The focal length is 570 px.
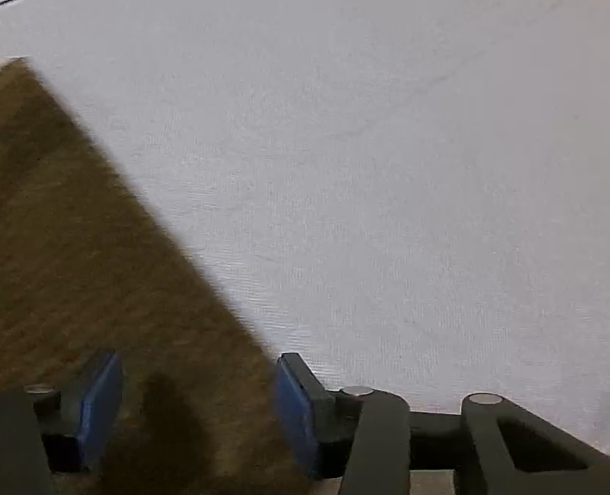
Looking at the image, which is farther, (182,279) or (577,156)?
(577,156)

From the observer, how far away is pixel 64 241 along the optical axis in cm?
21.9

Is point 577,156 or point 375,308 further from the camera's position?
point 577,156

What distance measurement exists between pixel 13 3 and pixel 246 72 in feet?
0.49

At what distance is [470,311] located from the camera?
23.6 centimetres

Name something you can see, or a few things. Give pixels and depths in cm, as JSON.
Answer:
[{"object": "pale grey sheet", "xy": [398, 143], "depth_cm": 27.3}]

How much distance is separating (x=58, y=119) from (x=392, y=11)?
202 mm

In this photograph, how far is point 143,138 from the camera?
25.0 cm

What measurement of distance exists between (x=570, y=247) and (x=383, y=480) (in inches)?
8.86

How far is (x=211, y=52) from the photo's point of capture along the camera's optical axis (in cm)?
28.2

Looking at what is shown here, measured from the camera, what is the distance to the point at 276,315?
22.1 centimetres

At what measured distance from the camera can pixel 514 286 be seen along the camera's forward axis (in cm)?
24.5

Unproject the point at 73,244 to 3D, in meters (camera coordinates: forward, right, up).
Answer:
(0.219, -0.092, 0.001)

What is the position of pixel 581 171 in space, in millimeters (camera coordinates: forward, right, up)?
(287, 151, 39)

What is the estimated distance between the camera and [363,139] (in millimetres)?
270

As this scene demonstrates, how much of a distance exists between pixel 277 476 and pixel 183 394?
45 mm

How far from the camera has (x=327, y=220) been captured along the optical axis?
245 millimetres

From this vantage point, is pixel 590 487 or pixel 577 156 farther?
pixel 577 156
